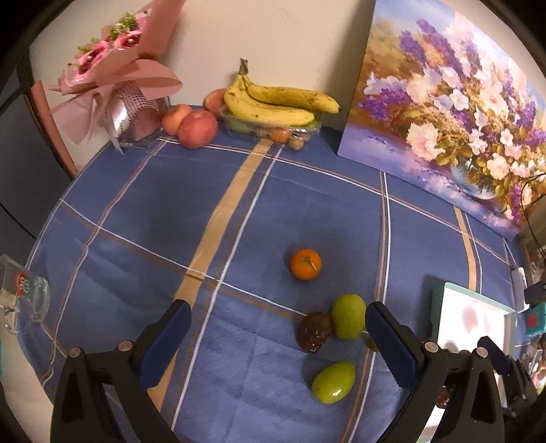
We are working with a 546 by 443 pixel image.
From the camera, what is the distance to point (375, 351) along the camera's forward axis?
8.03 inches

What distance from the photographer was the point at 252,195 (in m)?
0.29

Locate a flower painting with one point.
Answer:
(450, 102)

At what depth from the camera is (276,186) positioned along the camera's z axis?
305 mm

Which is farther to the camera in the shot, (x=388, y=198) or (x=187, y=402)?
(x=388, y=198)

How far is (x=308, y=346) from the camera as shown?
191mm

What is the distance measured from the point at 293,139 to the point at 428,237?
0.29 metres

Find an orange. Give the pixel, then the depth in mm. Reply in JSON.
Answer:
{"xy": [305, 264], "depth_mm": 225}

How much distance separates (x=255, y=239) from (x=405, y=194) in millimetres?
285

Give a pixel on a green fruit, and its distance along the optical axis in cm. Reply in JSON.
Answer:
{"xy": [348, 321], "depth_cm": 19.3}

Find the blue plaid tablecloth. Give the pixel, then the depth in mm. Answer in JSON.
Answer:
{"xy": [137, 211], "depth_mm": 270}

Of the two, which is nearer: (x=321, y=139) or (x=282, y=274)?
(x=282, y=274)

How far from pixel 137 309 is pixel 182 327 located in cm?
16.9

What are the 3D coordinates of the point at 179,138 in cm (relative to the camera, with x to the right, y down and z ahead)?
(-17.5, -18.4, 32.0)

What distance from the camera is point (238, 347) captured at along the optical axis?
20.0 centimetres

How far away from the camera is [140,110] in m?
0.28

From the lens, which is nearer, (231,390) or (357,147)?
(231,390)

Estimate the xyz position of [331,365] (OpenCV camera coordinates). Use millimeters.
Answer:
(57, 130, 181)

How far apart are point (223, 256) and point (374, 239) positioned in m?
0.21

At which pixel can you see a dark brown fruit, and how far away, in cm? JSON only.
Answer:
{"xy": [314, 331], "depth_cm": 19.1}

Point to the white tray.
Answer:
[473,319]

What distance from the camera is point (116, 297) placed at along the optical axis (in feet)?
0.68

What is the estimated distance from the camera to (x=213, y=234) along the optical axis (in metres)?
0.26
